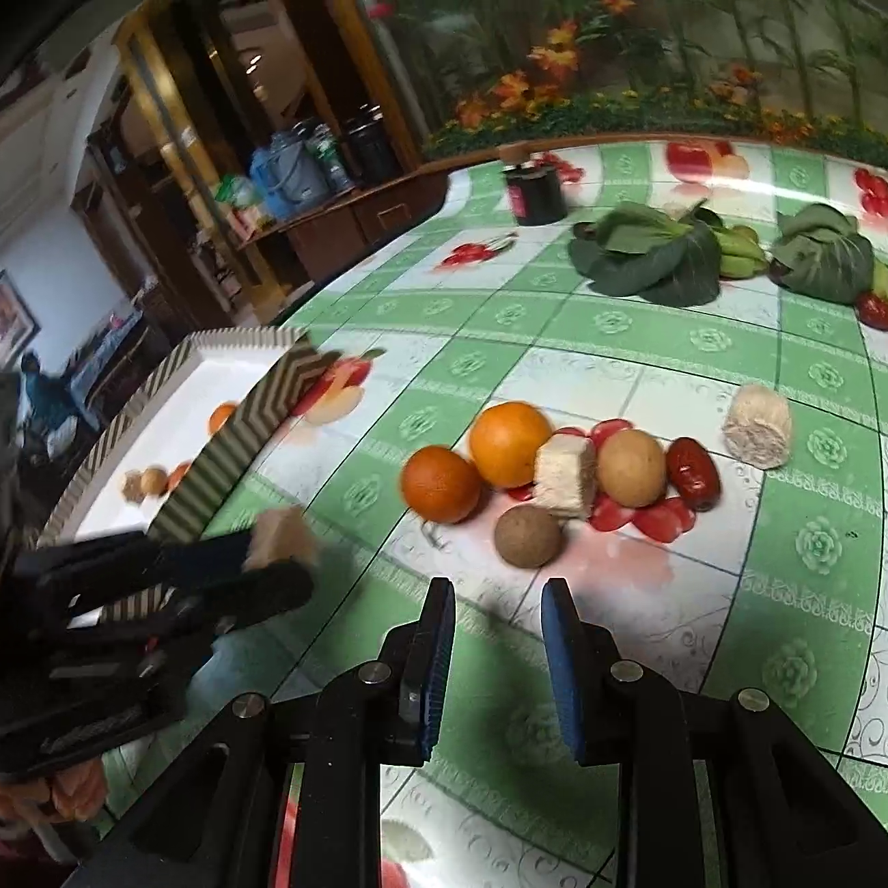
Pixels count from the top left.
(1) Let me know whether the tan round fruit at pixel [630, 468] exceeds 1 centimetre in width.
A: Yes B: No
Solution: A
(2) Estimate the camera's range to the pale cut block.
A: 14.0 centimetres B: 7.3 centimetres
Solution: A
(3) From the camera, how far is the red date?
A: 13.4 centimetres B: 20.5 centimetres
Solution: A
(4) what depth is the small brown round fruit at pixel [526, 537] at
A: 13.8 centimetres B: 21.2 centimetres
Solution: A
